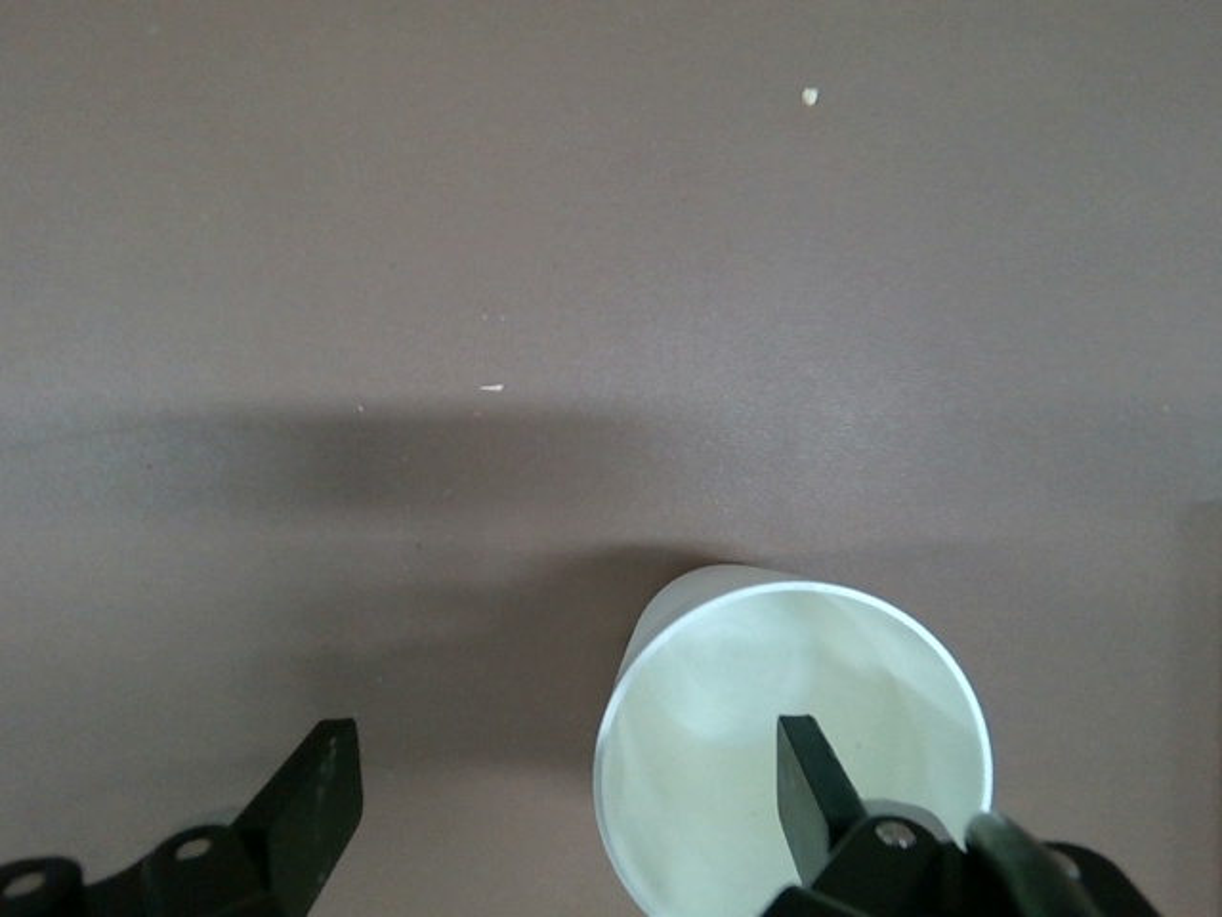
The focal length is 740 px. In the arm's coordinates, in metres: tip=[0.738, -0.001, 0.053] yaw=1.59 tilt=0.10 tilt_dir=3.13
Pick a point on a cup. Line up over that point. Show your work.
Cup: pixel (736, 648)
Spot straight below the gripper: (576, 661)
Gap right in the picture ≈ 0.047 m
Gap up in the picture ≈ 0.003 m
Picture right, in the arm's axes = (cos(yaw), sin(yaw)) = (cos(1.59), sin(1.59)) = (-0.019, 1.000)
Picture up, in the arm's axes = (-sin(yaw), cos(yaw)) = (-1.000, -0.019)
Move = gap right * picture right + gap up * picture up = 0.047 * (-0.019, 1.000) + 0.003 * (-1.000, -0.019) = (-0.004, 0.047) m
Goal = tip + move = (0.738, -0.001) + (-0.004, 0.047) = (0.734, 0.046) m
Distance to move = sqrt((-0.004)^2 + 0.047^2) = 0.047 m
Already lined up (within 0.02 m)? 0.047 >= 0.02, so no
